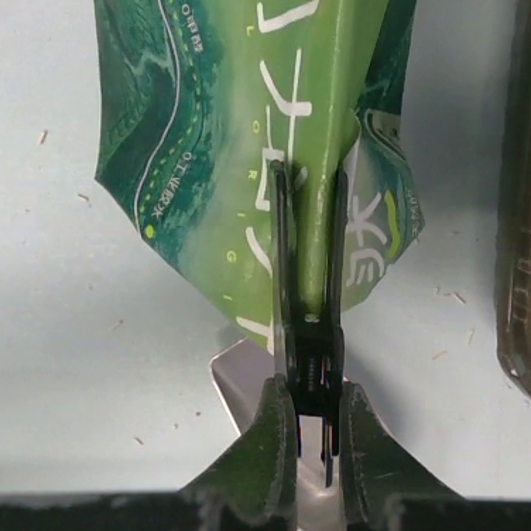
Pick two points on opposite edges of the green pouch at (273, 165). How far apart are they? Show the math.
True size ≈ 12.7 cm
Endpoints: (98, 168), (405, 163)
Size in pixels = √((405 - 98)² + (168 - 163)²) = 307 px
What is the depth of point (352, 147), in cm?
13.2
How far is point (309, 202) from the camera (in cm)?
13.6
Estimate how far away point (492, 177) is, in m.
0.331
